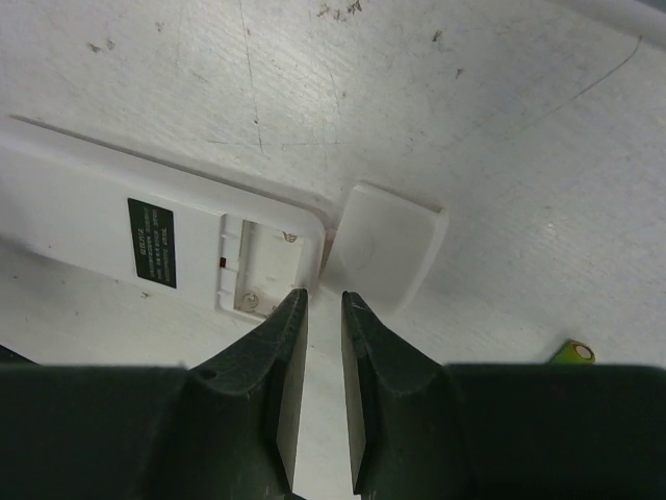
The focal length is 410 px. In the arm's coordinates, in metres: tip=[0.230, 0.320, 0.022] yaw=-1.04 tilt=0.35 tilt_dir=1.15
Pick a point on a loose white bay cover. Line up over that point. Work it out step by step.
Loose white bay cover: at (382, 247)
Spot straight below the gripper: (331, 276)
Error right in the image ~ 0.019 m
Error up in the image ~ 0.018 m
Image right, in the arm's axes = (cos(yaw), sin(yaw)) = (cos(-1.04), sin(-1.04)) = (0.506, -0.862)
Image up, in the arm's axes = (-sin(yaw), cos(yaw)) = (0.862, 0.506)
Move = error right * image right + error up * image up = 0.019 * (0.506, -0.862) + 0.018 * (0.862, 0.506) = (0.025, -0.007) m
New position = tip + move = (0.230, 0.320) + (0.025, -0.007) = (0.255, 0.313) m
Length of the move = sqrt(0.025**2 + (-0.007)**2) = 0.026 m
Lined up before moving (within 0.02 m)? 0.026 >= 0.02, so no
